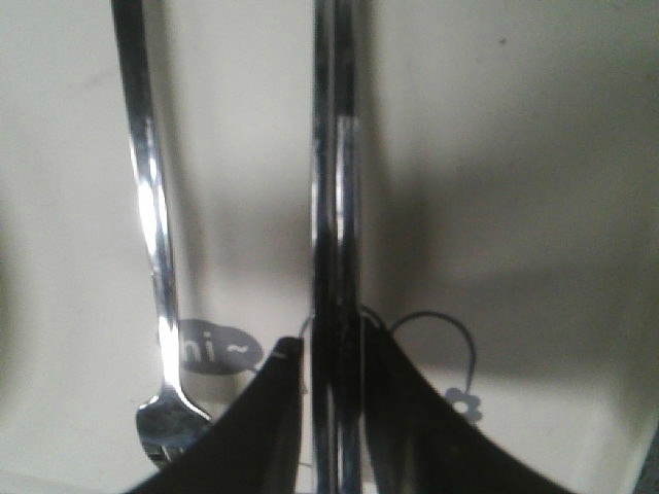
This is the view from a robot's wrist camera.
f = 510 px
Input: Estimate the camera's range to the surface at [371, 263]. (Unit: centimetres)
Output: I'd say 12.8 cm.
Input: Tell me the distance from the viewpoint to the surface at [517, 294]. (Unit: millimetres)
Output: That's 123 mm.
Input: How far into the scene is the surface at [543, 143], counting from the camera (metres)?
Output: About 0.110 m from the camera.
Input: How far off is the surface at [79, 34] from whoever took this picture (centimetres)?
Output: It's 12.0 cm away.
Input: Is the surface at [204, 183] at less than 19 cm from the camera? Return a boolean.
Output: True
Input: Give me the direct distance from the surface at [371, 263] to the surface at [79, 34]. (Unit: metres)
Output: Just about 0.088 m.
